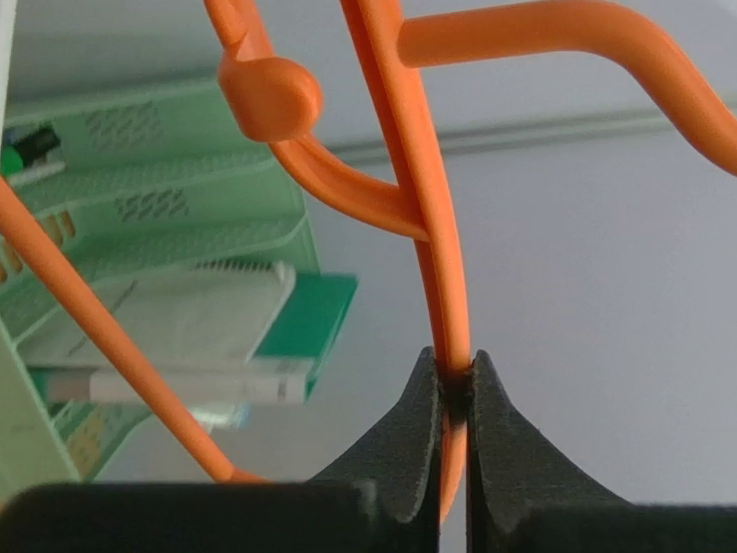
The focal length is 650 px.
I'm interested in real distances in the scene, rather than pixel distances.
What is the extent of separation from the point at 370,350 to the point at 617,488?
1.083ft

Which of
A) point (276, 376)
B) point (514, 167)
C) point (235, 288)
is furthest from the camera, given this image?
point (514, 167)

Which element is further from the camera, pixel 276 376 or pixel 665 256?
pixel 665 256

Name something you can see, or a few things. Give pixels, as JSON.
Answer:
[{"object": "thin orange bar", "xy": [443, 216]}]

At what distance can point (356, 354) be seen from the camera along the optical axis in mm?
806

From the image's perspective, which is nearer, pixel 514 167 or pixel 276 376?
pixel 276 376

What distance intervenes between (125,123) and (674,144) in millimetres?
644

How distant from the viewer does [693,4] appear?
0.59 meters

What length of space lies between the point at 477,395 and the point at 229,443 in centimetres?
74.5

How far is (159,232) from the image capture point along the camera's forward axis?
30.92 inches

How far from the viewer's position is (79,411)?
0.76 meters

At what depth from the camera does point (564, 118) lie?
0.79m

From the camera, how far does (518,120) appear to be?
2.638ft

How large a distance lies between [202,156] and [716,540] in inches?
29.33

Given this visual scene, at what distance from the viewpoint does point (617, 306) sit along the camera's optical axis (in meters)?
0.74

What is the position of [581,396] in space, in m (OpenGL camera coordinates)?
(0.247, -0.139, -0.722)

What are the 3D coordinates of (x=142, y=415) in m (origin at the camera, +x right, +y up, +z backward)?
(-0.240, -0.151, -0.737)

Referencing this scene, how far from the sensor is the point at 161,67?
2.281 ft
